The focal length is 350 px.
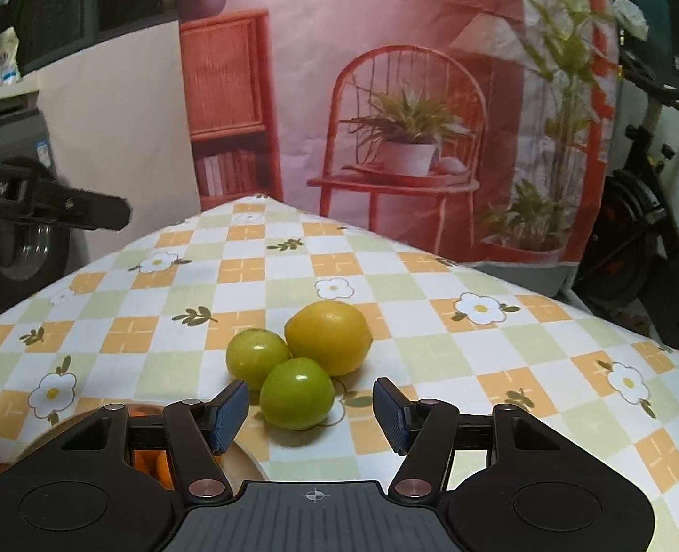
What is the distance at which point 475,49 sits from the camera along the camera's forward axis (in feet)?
2.279

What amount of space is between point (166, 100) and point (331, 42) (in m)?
0.588

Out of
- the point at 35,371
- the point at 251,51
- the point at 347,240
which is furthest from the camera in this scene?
the point at 251,51

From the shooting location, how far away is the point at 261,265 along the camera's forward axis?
0.412 metres

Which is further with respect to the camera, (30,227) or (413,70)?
(30,227)

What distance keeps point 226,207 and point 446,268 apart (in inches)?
15.25

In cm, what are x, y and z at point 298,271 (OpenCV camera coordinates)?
(-4.6, -0.5, 39.9)

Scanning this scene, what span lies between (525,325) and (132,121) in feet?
3.939

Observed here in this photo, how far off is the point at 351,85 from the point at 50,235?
3.496ft

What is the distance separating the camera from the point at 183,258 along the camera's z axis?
0.427 metres

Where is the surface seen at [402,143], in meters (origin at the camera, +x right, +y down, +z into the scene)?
(0.157, -0.326, 0.817)

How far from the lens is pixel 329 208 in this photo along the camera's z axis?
89.3cm

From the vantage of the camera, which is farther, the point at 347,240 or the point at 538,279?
the point at 538,279

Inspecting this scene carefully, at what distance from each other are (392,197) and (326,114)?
0.889 feet

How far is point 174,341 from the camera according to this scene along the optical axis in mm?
292

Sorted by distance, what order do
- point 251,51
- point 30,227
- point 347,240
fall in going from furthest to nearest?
1. point 30,227
2. point 251,51
3. point 347,240

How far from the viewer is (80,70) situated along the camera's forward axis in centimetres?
79.7

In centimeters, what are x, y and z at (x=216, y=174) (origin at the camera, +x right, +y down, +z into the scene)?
(-29.3, -25.0, 79.1)

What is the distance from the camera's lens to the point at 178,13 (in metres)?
0.579

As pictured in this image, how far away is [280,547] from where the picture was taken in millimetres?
39

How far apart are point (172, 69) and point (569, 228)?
1.363 m

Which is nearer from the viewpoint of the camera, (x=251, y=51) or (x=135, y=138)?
(x=251, y=51)

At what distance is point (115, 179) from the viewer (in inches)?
40.18
